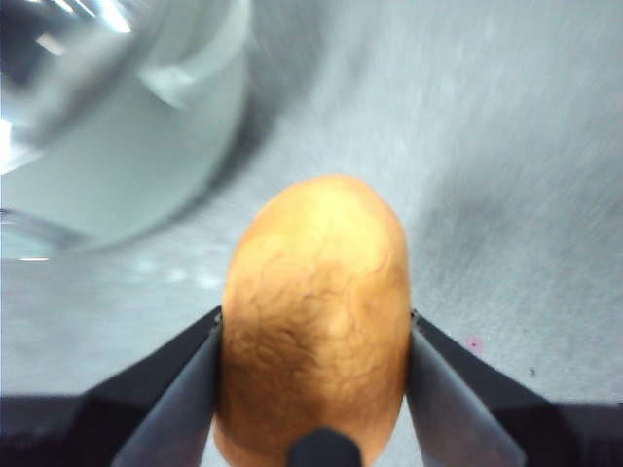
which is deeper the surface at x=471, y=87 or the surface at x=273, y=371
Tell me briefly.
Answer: The surface at x=471, y=87 lies farther out.
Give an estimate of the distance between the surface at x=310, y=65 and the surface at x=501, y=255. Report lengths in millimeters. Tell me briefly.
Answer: approx 194 mm
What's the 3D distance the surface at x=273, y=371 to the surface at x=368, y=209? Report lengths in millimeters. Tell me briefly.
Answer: approx 45 mm
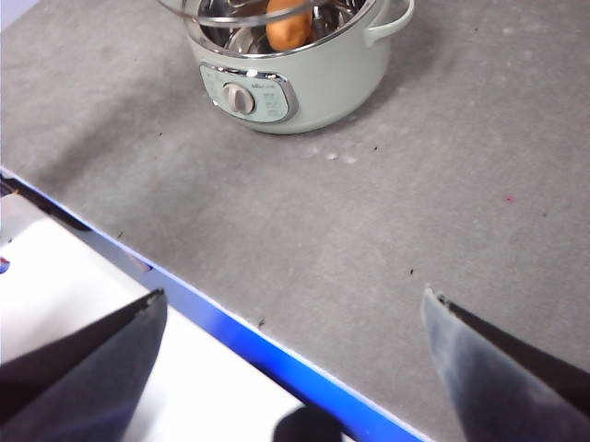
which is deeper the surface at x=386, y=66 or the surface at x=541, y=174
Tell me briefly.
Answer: The surface at x=386, y=66 lies farther out.
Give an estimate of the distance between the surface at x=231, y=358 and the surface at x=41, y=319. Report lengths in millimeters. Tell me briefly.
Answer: approx 233 mm
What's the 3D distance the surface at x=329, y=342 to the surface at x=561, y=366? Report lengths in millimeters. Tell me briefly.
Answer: approx 324 mm
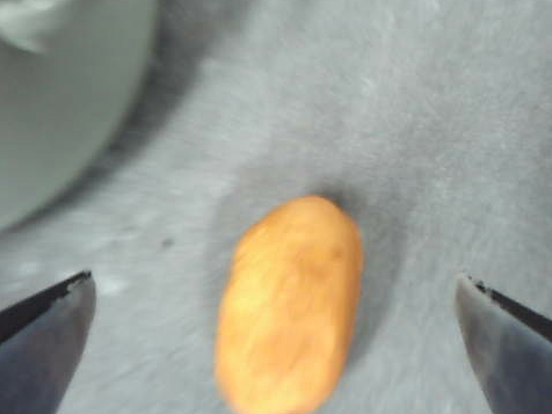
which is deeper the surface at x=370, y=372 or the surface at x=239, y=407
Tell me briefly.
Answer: The surface at x=370, y=372 lies farther out.
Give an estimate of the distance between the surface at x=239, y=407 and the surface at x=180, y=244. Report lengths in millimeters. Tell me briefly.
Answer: approx 94 mm
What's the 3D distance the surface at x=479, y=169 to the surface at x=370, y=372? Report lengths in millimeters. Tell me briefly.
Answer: approx 108 mm
